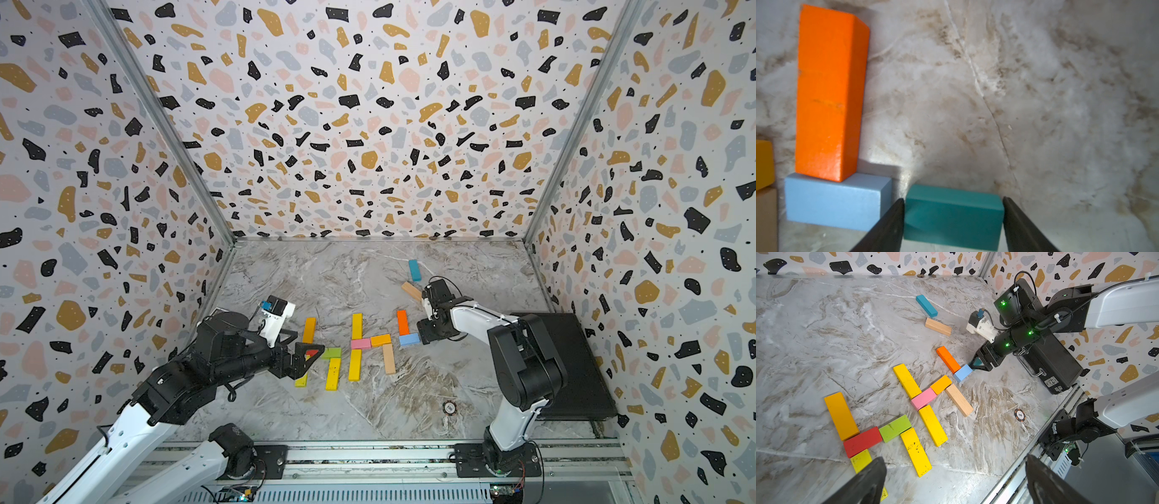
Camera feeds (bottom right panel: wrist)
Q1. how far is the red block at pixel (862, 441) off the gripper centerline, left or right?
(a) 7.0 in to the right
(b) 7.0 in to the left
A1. b

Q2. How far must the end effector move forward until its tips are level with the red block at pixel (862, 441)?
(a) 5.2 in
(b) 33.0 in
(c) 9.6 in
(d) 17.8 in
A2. a

